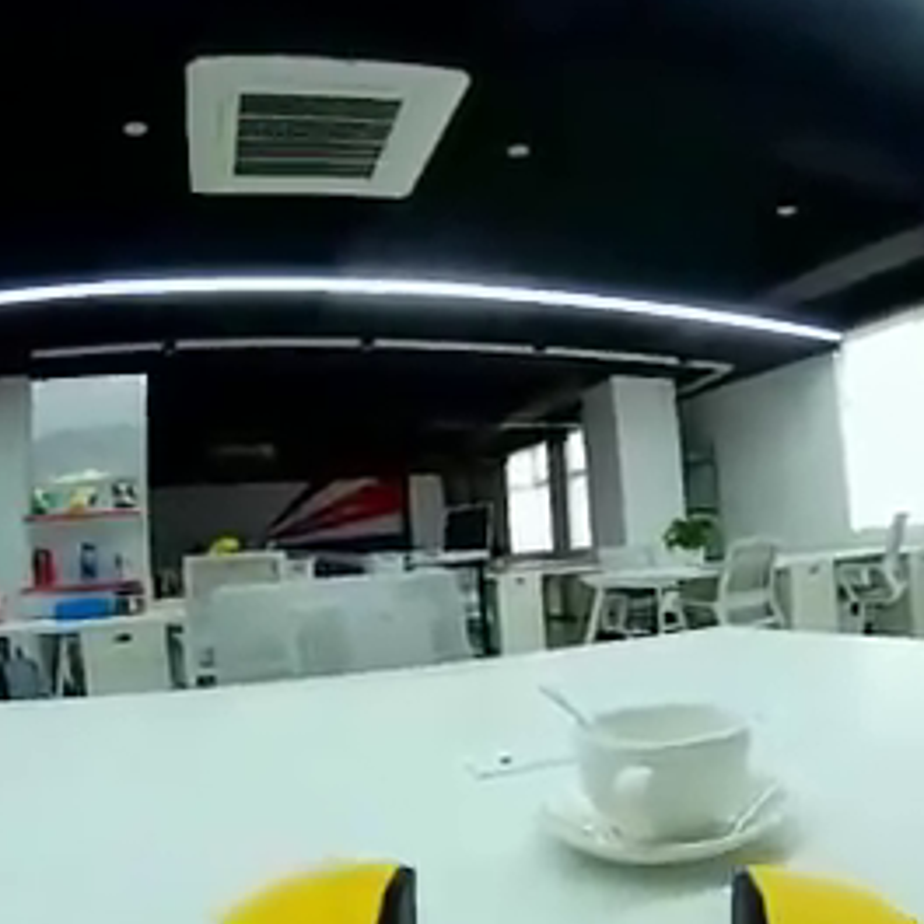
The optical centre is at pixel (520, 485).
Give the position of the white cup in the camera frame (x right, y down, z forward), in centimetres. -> [5.4, 11.2, 35.2]
